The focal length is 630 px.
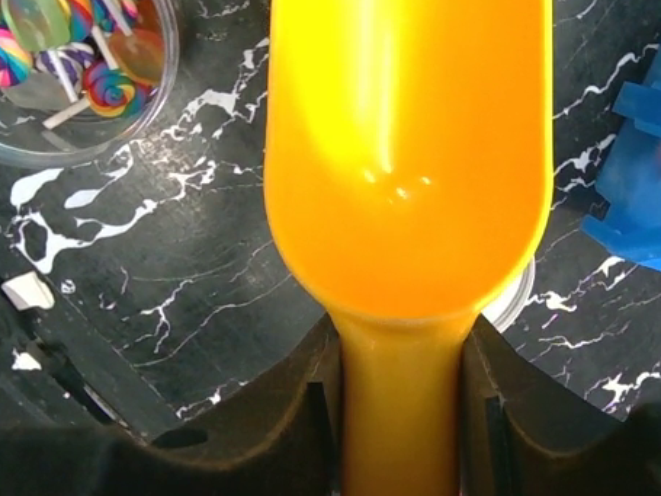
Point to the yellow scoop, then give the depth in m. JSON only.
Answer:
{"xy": [406, 98], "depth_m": 0.147}

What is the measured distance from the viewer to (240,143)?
0.925 feet

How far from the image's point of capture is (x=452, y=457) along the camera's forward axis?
11.8cm

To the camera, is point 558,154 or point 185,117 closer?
point 185,117

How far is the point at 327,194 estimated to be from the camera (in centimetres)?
14.1

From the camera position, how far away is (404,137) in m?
0.147

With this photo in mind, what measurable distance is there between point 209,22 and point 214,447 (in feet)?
0.734

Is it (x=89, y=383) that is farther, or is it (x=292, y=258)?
(x=89, y=383)

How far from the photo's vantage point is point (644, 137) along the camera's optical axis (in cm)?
28.2

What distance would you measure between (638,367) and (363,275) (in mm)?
313

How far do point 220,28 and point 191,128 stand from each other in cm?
4.4

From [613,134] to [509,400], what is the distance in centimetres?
26.5

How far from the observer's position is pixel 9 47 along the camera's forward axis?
232mm

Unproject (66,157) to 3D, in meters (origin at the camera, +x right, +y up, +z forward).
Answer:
(-0.107, 0.037, 0.271)

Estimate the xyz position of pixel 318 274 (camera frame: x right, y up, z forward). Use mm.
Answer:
(-2, -5, 125)

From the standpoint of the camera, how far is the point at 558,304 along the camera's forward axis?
1.124 ft

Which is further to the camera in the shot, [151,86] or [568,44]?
[568,44]

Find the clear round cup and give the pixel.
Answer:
(22,25)

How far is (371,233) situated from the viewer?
0.139m
